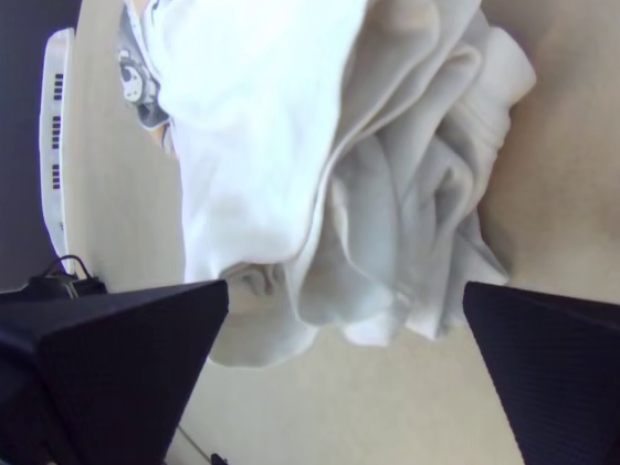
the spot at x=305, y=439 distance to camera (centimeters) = 27.8
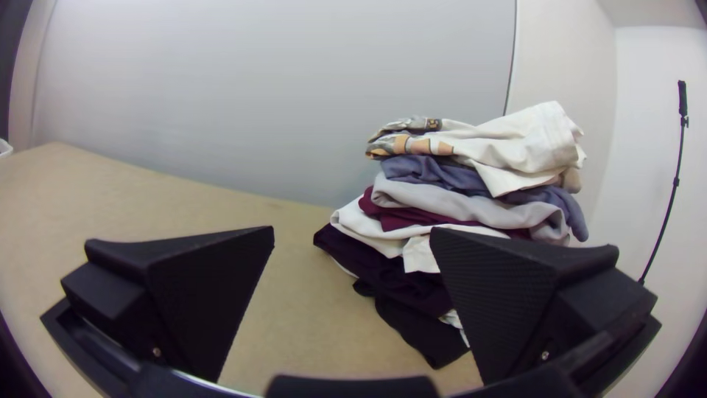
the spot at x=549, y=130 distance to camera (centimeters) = 21.8
